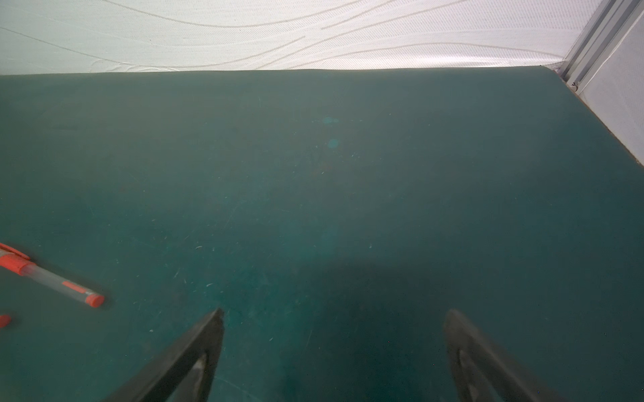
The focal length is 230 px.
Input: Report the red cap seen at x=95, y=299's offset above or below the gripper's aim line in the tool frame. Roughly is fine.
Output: down: 6 centimeters
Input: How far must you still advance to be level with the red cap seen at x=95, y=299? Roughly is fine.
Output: approximately 6 centimeters
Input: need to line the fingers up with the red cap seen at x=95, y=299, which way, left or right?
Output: left
